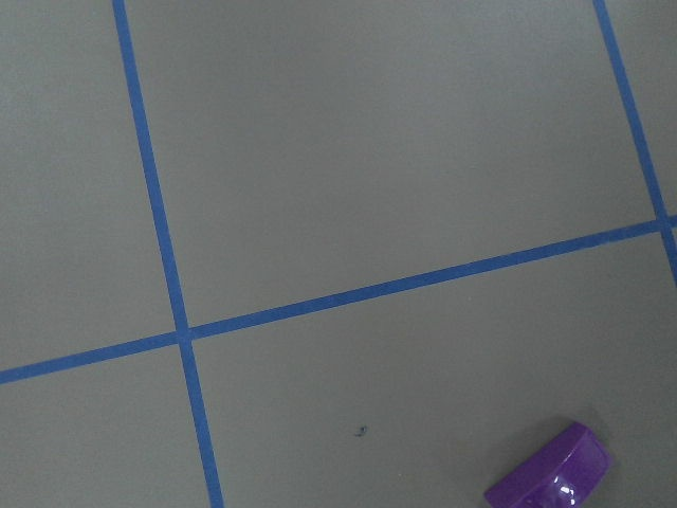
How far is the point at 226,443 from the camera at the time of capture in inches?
14.96

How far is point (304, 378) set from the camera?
386mm

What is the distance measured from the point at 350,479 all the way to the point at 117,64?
384 mm

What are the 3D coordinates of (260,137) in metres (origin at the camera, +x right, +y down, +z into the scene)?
(-0.064, -0.098, 0.402)

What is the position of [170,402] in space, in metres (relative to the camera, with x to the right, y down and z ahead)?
(-0.130, 0.113, 0.382)

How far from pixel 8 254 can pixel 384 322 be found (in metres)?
0.303

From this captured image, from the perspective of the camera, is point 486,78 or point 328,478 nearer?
point 328,478

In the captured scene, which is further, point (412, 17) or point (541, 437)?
point (412, 17)

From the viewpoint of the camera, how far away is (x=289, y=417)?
38.3cm

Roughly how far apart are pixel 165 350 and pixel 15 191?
0.178m

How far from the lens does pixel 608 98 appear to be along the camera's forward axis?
1.350ft

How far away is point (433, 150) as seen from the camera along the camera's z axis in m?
0.404

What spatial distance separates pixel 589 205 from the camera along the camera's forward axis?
1.321 feet

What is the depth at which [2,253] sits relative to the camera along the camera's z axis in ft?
1.277

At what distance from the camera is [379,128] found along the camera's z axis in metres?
0.405

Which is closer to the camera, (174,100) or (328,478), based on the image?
(328,478)

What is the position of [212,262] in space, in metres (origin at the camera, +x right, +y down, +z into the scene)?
(-0.101, 0.005, 0.392)

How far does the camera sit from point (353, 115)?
406 millimetres

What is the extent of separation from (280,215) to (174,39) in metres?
0.173

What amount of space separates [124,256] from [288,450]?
0.654 ft

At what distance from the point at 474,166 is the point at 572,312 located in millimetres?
141
